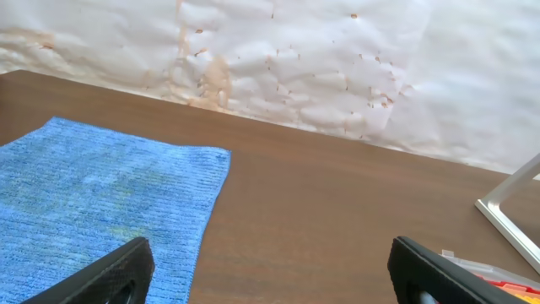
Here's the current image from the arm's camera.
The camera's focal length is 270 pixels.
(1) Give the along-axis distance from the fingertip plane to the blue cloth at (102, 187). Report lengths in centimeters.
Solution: 20.0 cm
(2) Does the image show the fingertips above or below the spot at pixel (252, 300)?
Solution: above
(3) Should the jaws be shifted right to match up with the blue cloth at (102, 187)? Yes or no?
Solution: no
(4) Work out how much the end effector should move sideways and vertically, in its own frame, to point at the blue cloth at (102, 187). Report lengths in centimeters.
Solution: left by 21.5 cm, down by 11.5 cm
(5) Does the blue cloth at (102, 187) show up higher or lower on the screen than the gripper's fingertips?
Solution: higher
